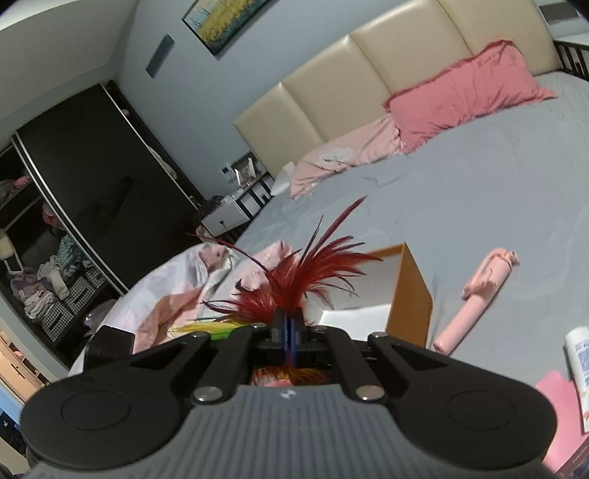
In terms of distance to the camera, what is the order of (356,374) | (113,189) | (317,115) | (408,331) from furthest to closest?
(113,189) → (317,115) → (408,331) → (356,374)

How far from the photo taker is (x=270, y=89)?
1.414 metres

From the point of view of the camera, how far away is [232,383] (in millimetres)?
60

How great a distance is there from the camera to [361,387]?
5.8 centimetres

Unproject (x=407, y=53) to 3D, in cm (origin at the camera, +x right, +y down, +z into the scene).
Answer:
(51.9, -86.0, 92.5)

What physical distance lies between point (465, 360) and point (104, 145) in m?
2.364

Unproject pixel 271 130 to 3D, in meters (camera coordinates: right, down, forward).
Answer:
(-0.114, -0.680, 1.510)

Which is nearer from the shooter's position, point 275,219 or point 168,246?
point 275,219

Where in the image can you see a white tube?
(582, 354)

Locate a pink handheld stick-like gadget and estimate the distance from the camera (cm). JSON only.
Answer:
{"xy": [479, 299], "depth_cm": 29.7}

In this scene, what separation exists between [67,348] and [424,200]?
7.361 feet

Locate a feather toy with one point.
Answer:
(306, 280)

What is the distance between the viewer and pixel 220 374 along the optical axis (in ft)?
0.209

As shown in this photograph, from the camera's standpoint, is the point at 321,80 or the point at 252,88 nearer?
the point at 321,80

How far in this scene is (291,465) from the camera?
36mm

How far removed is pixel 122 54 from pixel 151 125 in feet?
2.488

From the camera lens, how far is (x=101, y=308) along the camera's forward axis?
1625mm

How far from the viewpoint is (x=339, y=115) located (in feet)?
4.211

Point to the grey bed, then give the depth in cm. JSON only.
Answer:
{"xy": [479, 184], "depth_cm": 49.7}

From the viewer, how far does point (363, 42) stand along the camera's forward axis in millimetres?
979

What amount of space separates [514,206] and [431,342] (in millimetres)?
306
